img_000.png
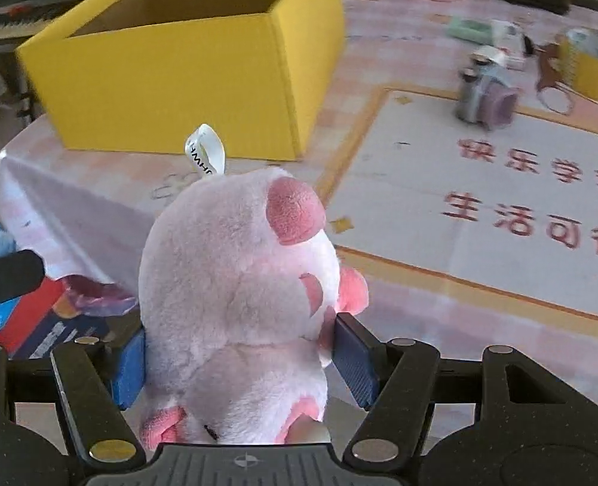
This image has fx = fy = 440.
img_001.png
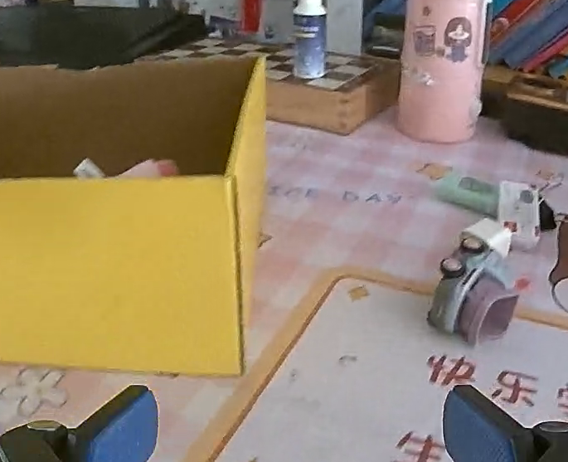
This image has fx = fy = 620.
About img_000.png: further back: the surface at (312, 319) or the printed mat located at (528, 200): The printed mat located at (528, 200)
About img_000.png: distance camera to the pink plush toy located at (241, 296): 0.111 m
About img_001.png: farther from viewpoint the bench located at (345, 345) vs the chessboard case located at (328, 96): The chessboard case
